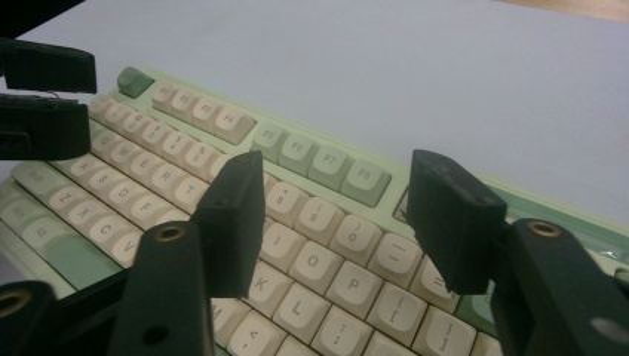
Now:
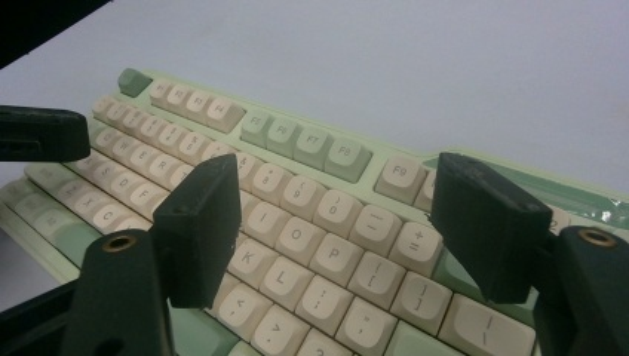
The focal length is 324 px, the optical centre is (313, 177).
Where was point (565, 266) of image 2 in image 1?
on the gripper
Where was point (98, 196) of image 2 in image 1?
[95, 206]
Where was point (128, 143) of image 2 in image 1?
[128, 149]
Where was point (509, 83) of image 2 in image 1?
[521, 108]
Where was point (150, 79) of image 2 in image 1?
[152, 80]
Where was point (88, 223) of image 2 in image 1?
[83, 236]
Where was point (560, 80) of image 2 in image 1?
[571, 108]
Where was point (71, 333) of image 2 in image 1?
on the gripper
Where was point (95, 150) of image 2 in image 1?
[92, 154]
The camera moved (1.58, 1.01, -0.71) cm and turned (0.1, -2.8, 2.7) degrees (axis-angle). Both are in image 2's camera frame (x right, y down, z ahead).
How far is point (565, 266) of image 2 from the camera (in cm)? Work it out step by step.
Same point in image 1: it moves with the camera, so can't triangulate
Depth: about 6.2 cm
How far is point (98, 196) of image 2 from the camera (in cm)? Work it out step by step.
Same point in image 1: (95, 206)
Lens distortion: small
With the camera's turn undone = (95, 206) rotated by (-0.1, 2.8, -2.7) degrees = (119, 215)
Parallax in x = 119 - 98 = 21 px
Pixels from centre = 119 - 313 = -194 px
Depth = (focal length * move right - pixels from centre * move ahead) / parallax = (324 * 1.58 - (-194) * (-0.71)) / 21 = (511.92 - 137.74) / 21 = 374.18 / 21 = 17.8 cm
